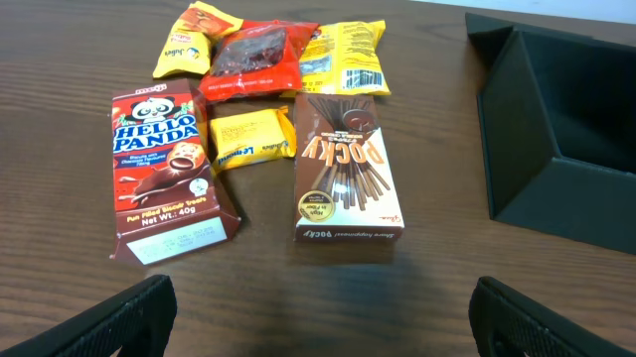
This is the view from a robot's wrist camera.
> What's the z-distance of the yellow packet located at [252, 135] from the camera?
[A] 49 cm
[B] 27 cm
[B]
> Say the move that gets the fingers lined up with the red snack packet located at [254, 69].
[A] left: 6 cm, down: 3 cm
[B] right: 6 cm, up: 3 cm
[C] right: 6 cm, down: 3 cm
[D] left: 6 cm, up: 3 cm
[D]
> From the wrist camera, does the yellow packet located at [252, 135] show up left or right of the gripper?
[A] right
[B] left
[B]
